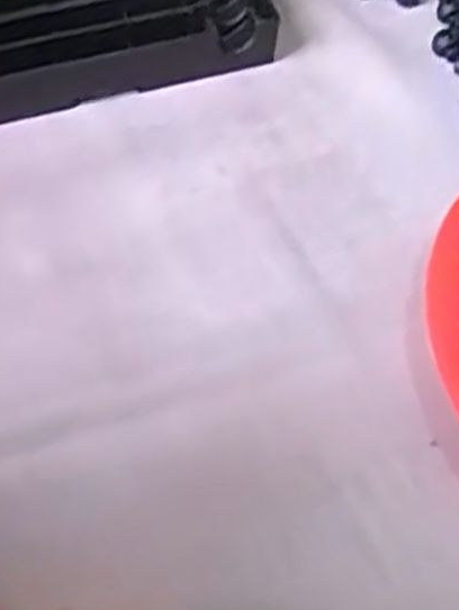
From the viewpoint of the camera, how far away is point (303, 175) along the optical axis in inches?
17.88

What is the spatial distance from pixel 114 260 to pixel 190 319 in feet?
0.171

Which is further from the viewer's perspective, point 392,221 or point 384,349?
point 392,221

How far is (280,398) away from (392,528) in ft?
0.233

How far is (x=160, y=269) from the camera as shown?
0.408 meters

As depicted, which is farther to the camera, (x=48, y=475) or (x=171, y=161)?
(x=171, y=161)

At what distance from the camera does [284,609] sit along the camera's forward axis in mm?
310

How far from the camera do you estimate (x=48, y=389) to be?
36.4cm

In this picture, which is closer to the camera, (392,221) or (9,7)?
(392,221)

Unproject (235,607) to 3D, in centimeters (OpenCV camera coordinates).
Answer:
(0.3, 11.1, 30.9)

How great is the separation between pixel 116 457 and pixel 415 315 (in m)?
0.146

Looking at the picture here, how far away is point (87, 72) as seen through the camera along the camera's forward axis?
46.6 cm

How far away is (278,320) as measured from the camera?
392mm

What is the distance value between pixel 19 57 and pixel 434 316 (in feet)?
0.819

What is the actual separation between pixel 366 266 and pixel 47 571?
20.1 centimetres

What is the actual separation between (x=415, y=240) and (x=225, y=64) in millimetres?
158

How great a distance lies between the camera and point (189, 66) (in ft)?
1.603

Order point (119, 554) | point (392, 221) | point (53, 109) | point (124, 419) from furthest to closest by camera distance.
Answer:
point (53, 109)
point (392, 221)
point (124, 419)
point (119, 554)

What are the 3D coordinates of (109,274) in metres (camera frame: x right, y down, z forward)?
(-0.056, -0.014, 0.406)

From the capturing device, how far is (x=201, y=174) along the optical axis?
0.450 m

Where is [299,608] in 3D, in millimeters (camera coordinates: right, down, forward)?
(26, 111, 311)

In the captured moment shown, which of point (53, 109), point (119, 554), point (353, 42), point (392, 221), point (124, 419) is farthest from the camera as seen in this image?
point (353, 42)

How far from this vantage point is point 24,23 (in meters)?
0.473
